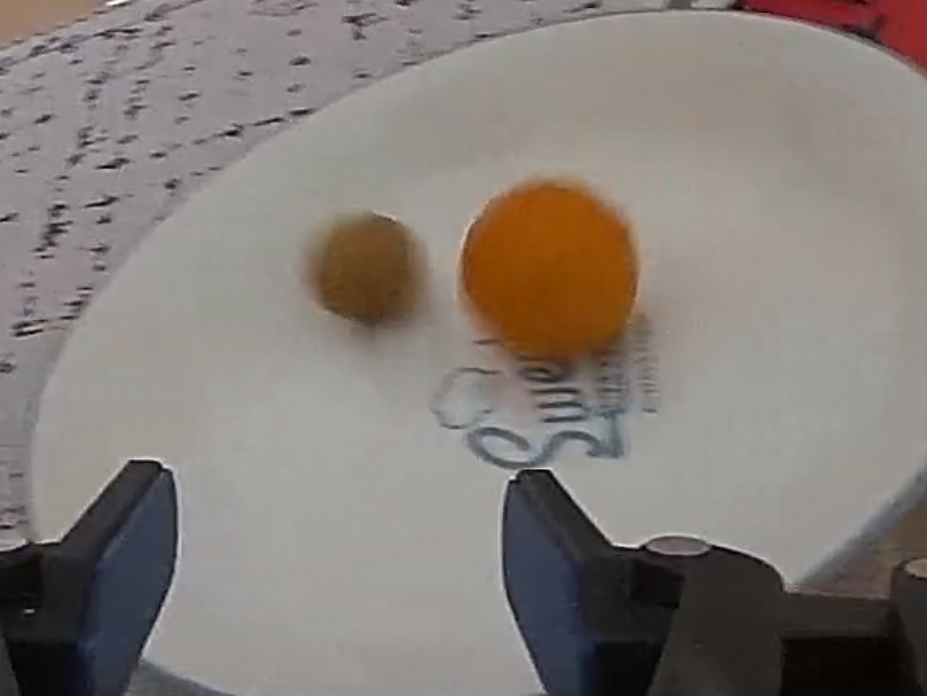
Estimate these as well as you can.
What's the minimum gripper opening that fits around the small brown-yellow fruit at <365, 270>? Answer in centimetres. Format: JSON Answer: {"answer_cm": 2.7}
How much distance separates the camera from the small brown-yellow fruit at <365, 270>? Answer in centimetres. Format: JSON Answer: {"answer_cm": 28.0}
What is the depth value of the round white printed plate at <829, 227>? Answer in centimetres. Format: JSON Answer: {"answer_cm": 24.1}
